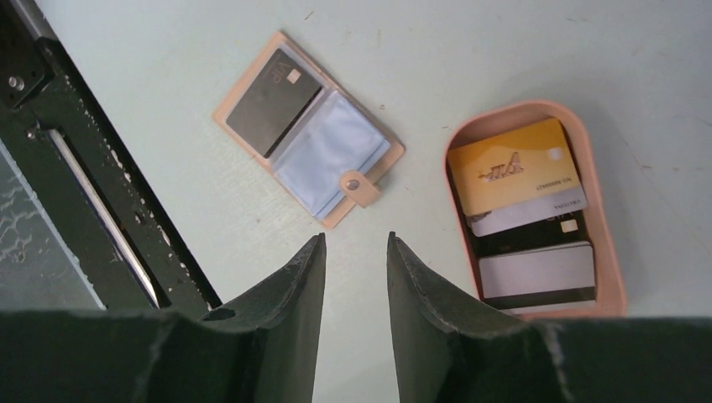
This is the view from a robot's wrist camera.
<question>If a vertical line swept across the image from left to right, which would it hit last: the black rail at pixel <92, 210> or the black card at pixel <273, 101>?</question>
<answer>The black card.</answer>
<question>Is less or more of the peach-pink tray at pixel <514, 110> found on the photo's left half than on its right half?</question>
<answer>Less.</answer>
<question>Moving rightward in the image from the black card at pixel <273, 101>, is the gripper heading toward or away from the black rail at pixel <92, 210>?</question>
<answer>Away from.</answer>
